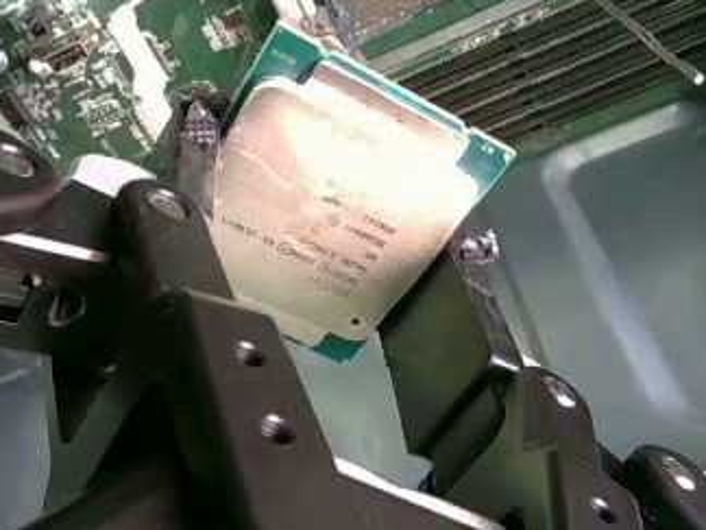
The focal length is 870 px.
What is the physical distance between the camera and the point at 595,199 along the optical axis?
11.29 inches

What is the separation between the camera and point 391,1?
26.9 centimetres

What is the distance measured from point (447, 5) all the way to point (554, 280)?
0.091 m

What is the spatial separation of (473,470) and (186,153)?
6.3cm

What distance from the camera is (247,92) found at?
0.456 ft

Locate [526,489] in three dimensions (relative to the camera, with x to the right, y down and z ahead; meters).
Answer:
(0.020, 0.026, 0.104)

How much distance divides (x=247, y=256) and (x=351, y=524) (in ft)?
0.268

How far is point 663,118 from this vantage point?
301 mm

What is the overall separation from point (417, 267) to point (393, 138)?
0.95 inches

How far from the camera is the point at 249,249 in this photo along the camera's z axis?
0.149m

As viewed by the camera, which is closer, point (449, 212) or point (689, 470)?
point (689, 470)

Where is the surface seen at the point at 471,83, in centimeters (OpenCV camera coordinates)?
(3.8, -5.9, 28.8)

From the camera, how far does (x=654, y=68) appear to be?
29.1cm

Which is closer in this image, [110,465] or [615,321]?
[110,465]

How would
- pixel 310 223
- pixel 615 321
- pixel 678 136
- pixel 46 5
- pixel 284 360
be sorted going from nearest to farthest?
pixel 284 360
pixel 310 223
pixel 615 321
pixel 46 5
pixel 678 136

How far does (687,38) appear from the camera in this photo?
285mm

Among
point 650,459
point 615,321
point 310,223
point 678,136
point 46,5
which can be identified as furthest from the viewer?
point 678,136

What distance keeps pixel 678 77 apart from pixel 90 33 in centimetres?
19.2

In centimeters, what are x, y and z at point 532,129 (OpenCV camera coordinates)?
(6.0, -4.6, 29.9)

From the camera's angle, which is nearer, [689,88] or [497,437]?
[497,437]

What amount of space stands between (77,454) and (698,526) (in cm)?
7.5

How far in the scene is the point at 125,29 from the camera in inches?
10.57

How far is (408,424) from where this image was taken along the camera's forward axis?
0.474 feet
